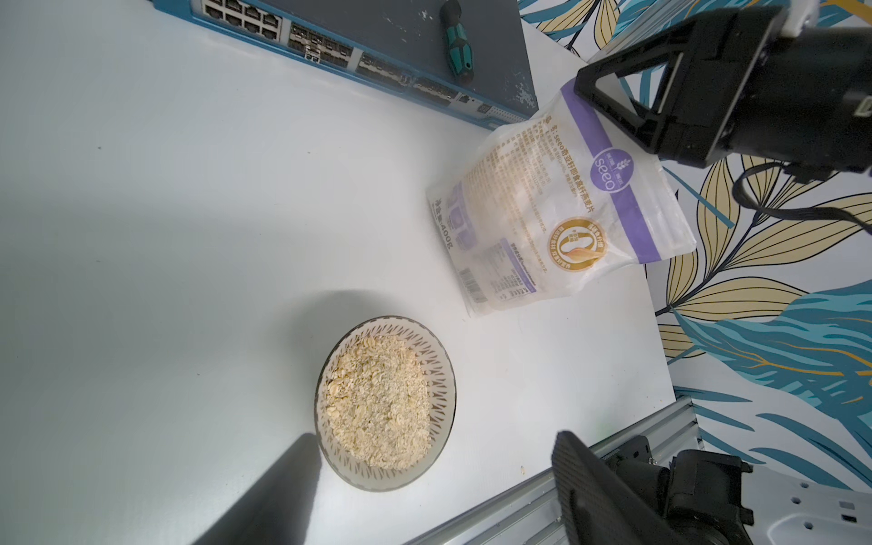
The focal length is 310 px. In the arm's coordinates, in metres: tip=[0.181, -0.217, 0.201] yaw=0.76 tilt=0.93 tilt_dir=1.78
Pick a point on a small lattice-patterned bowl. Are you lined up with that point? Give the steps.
Small lattice-patterned bowl: pixel (377, 479)
Spot straight below the gripper: (317, 403)
Error right in the picture ≈ 0.047 m
Error up in the picture ≈ -0.050 m
Picture right, in the arm's axes = (cos(yaw), sin(yaw)) = (cos(0.76), sin(0.76)) = (0.725, 0.689)
Picture up, in the arm's axes = (-sin(yaw), cos(yaw)) = (-0.689, 0.725)
Move = error right * picture right + error up * picture up = 0.047 * (0.725, 0.689) + (-0.050) * (-0.689, 0.725) = (0.069, -0.004) m
Target = tip + move = (0.181, -0.217) + (0.069, -0.004) = (0.250, -0.221) m
Distance to move = sqrt(0.069^2 + (-0.004)^2) = 0.069 m
Lined up (within 0.02 m)? 0.069 >= 0.02, so no
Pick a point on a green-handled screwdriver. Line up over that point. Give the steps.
Green-handled screwdriver: pixel (455, 55)
Spot straight below the gripper: (317, 403)
Error right in the picture ≈ 0.116 m
Error up in the picture ≈ 0.343 m
Picture right, in the arm's axes = (cos(yaw), sin(yaw)) = (cos(0.76), sin(0.76)) = (0.725, 0.689)
Picture up, in the arm's axes = (-sin(yaw), cos(yaw)) = (-0.689, 0.725)
Move = error right * picture right + error up * picture up = 0.116 * (0.725, 0.689) + 0.343 * (-0.689, 0.725) = (-0.152, 0.329) m
Target = tip + move = (0.181, -0.217) + (-0.152, 0.329) = (0.029, 0.112) m
Distance to move = sqrt((-0.152)^2 + 0.329^2) = 0.362 m
Lined up before moving (within 0.02 m)? 0.362 >= 0.02, so no
